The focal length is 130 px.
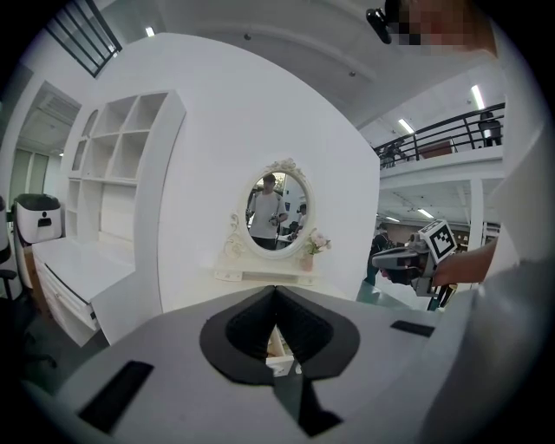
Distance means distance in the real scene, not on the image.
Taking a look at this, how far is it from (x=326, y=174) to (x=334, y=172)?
0.09 m

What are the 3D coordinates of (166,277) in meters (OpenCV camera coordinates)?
(-0.838, 0.430, 0.774)

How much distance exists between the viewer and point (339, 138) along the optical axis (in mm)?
994

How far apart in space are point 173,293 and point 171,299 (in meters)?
0.07

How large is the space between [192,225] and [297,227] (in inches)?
29.65

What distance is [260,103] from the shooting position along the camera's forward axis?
2.682 ft

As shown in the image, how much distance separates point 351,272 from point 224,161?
4.753 feet

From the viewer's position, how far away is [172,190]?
0.75m

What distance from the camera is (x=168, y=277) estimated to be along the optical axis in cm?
77.8

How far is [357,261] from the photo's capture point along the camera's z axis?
1146mm

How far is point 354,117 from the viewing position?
3497 mm

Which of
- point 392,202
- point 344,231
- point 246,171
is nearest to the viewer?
point 246,171

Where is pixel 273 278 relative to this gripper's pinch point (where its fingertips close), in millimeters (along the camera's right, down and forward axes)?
(-30, 339, 740)

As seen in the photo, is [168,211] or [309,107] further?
[309,107]

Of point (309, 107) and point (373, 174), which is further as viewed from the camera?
point (373, 174)

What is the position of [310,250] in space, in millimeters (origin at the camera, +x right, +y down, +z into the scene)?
(235, 206, 903)

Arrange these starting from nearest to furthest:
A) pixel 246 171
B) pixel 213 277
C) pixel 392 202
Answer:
1. pixel 213 277
2. pixel 246 171
3. pixel 392 202

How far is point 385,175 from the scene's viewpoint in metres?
2.79

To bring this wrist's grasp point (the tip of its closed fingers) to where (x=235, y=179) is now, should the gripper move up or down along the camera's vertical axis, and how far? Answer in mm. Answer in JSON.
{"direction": "up", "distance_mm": 330}

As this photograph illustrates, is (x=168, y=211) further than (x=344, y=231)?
No

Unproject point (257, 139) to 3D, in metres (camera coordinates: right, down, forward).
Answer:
(-0.140, -0.584, 0.839)

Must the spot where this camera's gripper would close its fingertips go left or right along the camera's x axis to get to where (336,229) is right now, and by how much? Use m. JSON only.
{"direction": "right", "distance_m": 0.492}

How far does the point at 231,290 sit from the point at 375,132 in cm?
561.0

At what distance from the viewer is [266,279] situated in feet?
2.76

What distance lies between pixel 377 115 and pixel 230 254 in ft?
17.36

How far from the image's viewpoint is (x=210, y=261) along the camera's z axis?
2.732 feet

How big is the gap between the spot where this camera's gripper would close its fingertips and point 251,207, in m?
0.80
